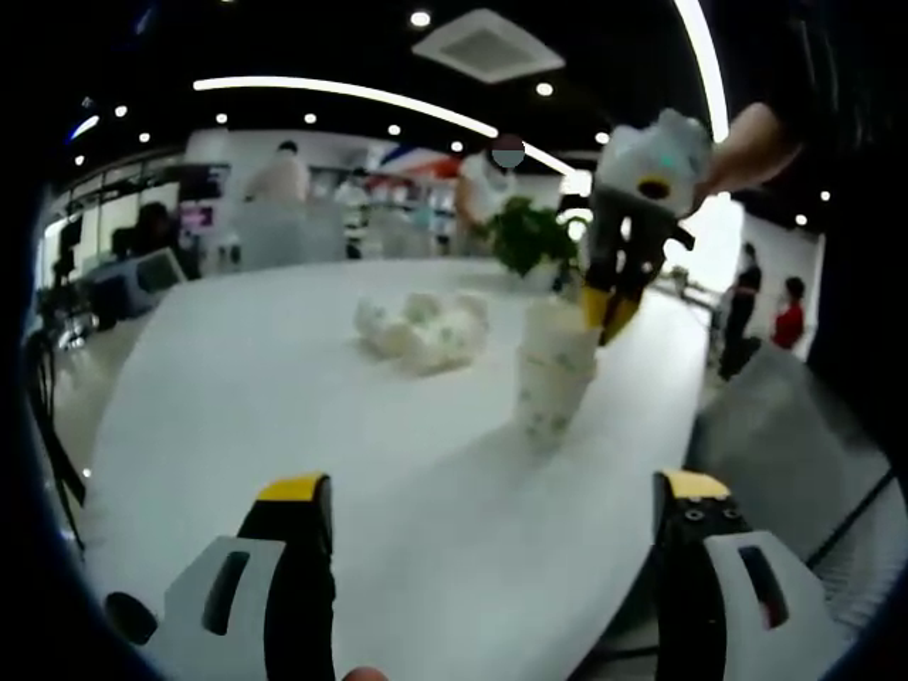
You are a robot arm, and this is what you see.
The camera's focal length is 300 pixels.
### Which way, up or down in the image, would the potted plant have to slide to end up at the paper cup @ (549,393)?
down

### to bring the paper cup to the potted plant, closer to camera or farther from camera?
farther

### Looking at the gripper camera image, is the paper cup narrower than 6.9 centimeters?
yes

